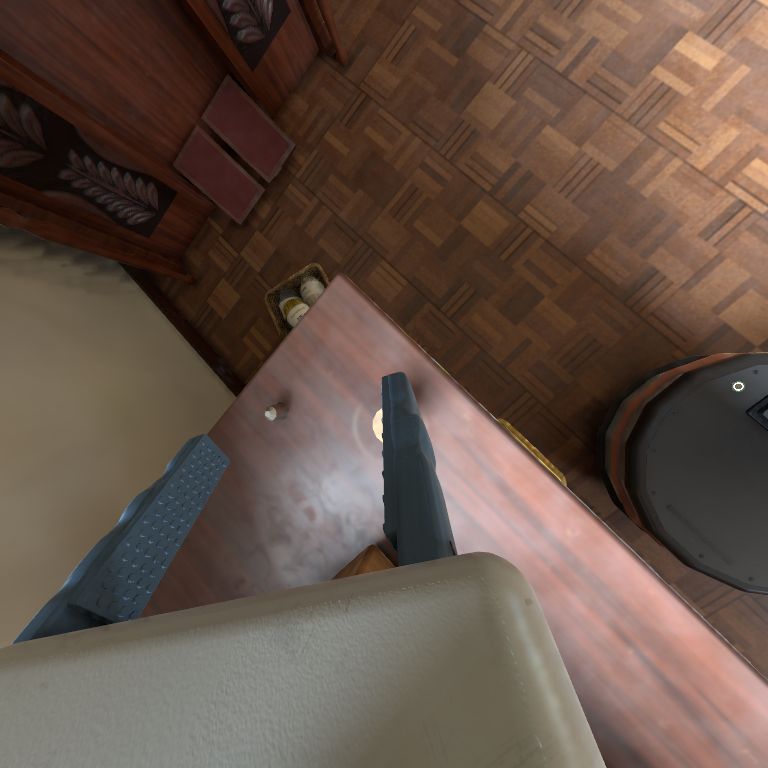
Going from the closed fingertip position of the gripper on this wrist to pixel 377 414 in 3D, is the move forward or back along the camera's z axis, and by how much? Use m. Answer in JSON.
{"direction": "forward", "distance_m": 0.091}

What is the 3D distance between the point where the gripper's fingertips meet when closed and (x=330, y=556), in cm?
23.7

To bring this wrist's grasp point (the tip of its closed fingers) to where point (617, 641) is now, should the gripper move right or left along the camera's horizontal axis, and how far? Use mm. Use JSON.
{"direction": "right", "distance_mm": 189}

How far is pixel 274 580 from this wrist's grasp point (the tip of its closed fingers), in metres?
0.296

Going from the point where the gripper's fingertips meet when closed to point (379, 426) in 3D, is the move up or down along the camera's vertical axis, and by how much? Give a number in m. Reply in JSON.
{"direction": "down", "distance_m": 0.029}

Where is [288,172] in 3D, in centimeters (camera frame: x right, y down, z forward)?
(-35.1, -77.8, 104.2)

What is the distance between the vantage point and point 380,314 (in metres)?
0.267

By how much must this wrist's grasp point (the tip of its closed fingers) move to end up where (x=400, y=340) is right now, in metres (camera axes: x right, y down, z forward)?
(0.013, -0.046, 0.126)

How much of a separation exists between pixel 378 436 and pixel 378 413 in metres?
0.019

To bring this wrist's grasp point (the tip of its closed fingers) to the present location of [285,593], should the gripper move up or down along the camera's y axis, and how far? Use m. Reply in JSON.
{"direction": "down", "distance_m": 0.035}

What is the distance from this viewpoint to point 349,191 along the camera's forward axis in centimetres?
98.9

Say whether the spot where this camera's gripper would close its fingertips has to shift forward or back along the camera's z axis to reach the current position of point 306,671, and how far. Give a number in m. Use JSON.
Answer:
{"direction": "back", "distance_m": 0.095}

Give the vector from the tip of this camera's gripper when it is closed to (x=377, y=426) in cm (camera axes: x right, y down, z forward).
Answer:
(-0.7, 2.9, 9.1)

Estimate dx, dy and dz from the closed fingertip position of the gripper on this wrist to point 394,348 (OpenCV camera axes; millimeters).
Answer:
(8, -38, 128)

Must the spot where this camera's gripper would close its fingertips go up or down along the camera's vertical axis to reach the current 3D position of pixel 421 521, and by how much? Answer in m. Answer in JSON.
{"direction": "down", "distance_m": 0.027}

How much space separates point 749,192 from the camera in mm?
732

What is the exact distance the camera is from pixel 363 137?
0.969 meters

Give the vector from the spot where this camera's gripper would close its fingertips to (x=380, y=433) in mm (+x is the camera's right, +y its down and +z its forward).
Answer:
(-5, 34, 91)
